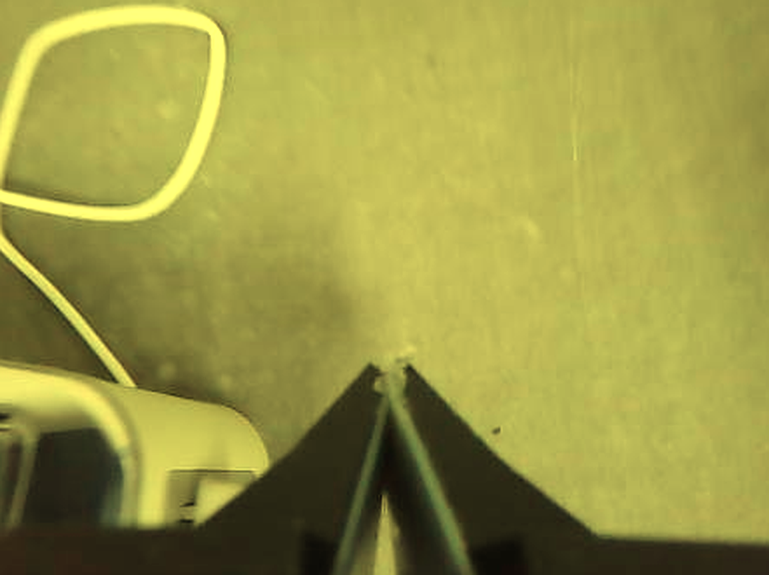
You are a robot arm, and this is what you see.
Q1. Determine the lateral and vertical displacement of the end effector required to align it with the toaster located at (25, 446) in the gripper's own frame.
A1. Needs 0.146 m to the left and 0.118 m down to point at the toaster located at (25, 446).

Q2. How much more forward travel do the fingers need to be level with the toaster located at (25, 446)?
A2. Around 0.141 m to go.

